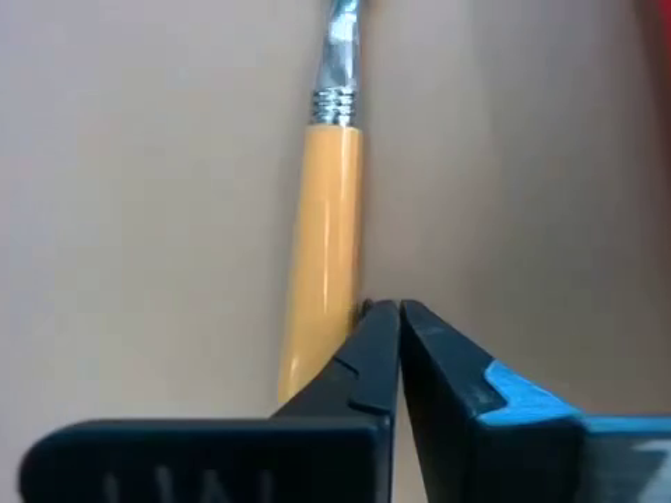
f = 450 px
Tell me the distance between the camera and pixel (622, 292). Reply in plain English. Pixel (622, 292) is at a depth of 3.8 inches.
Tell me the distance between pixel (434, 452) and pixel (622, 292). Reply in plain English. Measured in 3D, the distance from pixel (434, 452) to pixel (622, 292) is 2.2 inches.
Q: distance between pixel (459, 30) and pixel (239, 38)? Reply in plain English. A string stretched from pixel (459, 30) to pixel (239, 38) would measure 2.1 inches.
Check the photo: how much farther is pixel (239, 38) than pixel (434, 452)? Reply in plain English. Along the optical axis, pixel (239, 38) is offset behind pixel (434, 452) by 1.3 inches.
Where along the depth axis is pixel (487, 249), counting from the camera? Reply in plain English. The picture puts pixel (487, 249) at a depth of 4.1 inches.
